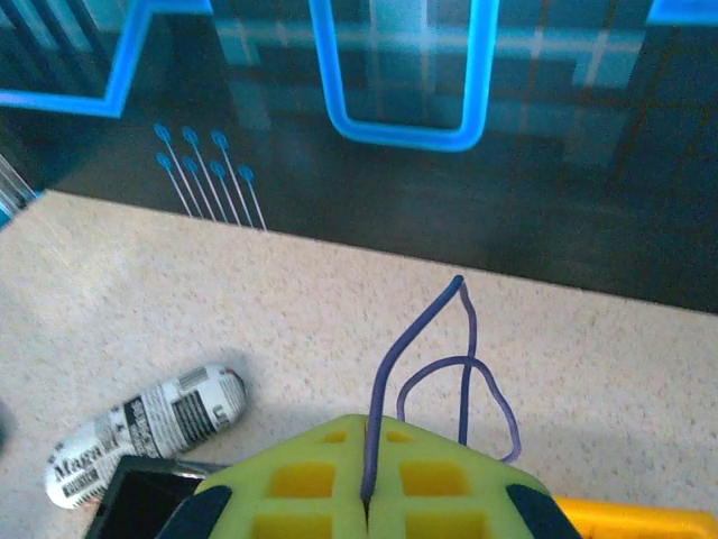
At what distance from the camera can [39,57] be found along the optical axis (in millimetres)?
445

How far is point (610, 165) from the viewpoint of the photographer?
1.069 feet

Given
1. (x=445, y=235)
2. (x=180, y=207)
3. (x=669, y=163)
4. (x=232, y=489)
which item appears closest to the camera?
(x=232, y=489)

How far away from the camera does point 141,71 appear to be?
0.41m

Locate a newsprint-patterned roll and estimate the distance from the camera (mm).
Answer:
(146, 434), 346 mm

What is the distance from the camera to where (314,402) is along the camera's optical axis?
387 mm

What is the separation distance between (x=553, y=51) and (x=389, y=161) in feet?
0.51

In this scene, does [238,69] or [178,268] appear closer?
[238,69]

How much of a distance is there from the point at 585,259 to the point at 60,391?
51.4 centimetres

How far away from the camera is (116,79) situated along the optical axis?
1.415ft

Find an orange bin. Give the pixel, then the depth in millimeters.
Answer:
(640, 519), 238 millimeters

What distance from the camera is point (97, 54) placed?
1.363 feet

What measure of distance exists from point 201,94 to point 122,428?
30.1 centimetres

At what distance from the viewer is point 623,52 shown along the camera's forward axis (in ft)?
0.88

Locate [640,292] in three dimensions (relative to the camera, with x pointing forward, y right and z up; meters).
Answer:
(0.407, 0.261, -0.017)

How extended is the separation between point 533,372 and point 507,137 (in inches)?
7.87

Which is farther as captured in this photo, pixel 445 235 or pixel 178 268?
pixel 178 268

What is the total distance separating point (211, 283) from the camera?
0.49 m

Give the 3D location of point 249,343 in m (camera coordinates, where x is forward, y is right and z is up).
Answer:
(0.433, -0.110, -0.068)

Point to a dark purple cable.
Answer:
(379, 386)
